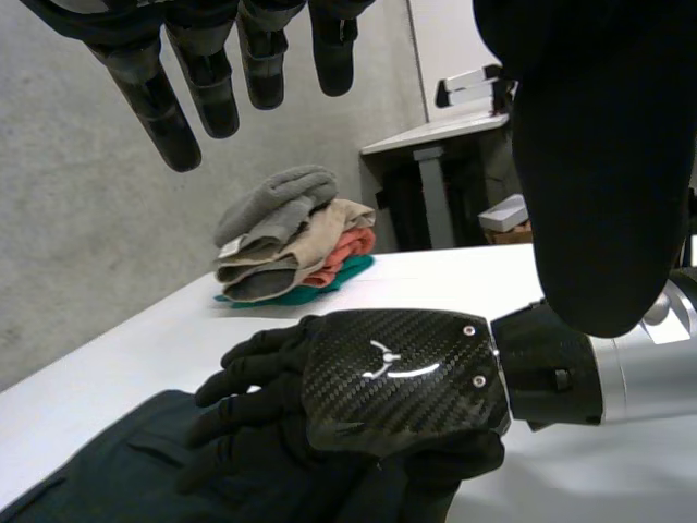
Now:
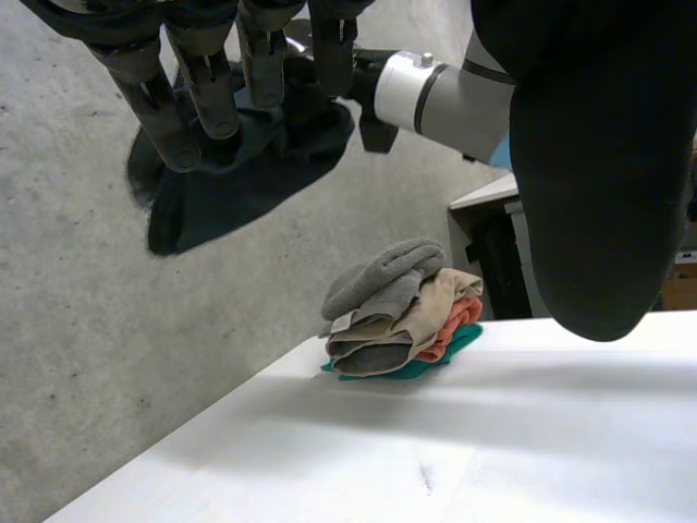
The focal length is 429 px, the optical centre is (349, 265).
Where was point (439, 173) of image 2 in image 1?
[352, 116]
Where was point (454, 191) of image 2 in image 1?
[367, 136]
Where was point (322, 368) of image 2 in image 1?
[216, 299]
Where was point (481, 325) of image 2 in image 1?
[374, 256]
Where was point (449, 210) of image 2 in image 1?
[360, 155]
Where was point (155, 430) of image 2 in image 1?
[27, 363]
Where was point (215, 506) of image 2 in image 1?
[87, 426]
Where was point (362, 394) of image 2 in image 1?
[251, 320]
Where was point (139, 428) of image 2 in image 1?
[8, 361]
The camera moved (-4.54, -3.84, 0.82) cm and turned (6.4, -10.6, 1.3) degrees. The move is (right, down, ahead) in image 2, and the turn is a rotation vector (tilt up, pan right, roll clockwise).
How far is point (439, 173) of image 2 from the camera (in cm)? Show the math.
Same point in image 1: (352, 116)
Lens distortion: small
Corrected for the turn = (352, 116) rotated by (-6.4, 10.6, -1.3) degrees = (428, 165)
Shift in x = 428 - 439 = -11 px
Pixels from centre = 428 - 349 = 79 px
Depth = (focal length * move right - pixels from centre * move ahead) / shift = (429 * (-4.54) - 79 * 0.82) / (-11) = (-1947.66 - 64.78) / (-11) = -2012.44 / (-11) = 182.9 cm
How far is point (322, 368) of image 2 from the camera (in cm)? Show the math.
Same point in image 1: (216, 299)
Lens distortion: small
Corrected for the turn = (216, 299) rotated by (-6.4, 10.6, -1.3) degrees = (299, 348)
Shift in x = 299 - 322 = -23 px
Pixels from centre = 299 - 349 = -50 px
Depth = (focal length * move right - pixels from centre * move ahead) / shift = (429 * (-4.54) - (-50) * 0.82) / (-23) = (-1947.66 - (-41)) / (-23) = -1906.66 / (-23) = 82.9 cm
